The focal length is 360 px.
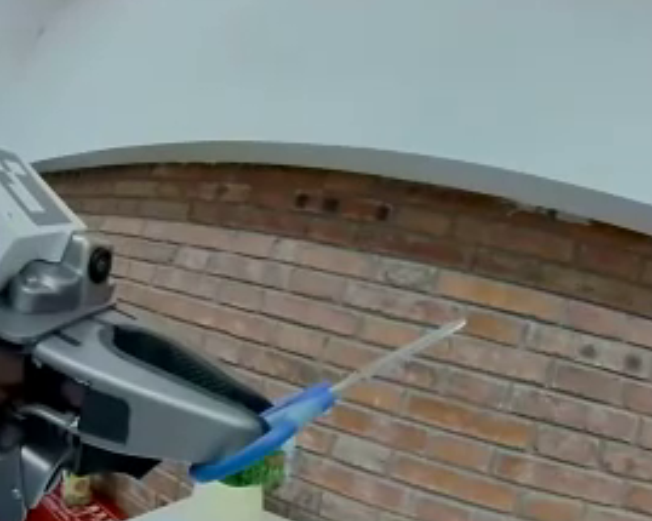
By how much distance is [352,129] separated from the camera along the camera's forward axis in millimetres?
706

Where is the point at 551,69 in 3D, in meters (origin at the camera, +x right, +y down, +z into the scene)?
(0.374, -0.380, 0.585)

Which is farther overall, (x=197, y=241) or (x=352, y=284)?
(x=197, y=241)

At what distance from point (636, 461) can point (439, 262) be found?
534 mm

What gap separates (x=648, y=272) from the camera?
511 mm

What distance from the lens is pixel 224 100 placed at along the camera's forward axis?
90.3cm

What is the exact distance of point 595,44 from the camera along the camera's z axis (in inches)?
22.44

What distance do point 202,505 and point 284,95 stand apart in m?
0.800

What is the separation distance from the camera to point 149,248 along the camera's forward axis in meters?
1.090

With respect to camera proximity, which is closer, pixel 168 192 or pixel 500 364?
pixel 500 364

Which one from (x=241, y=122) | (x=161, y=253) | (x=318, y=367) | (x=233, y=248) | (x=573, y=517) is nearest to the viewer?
(x=573, y=517)

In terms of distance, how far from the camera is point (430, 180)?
2.285ft

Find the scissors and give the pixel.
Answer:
(321, 391)

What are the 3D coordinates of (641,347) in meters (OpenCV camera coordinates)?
(0.546, 0.128, 0.473)

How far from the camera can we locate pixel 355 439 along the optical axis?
653mm

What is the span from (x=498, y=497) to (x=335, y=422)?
345 millimetres

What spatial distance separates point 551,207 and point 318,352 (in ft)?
1.743

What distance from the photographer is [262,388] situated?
0.778 metres
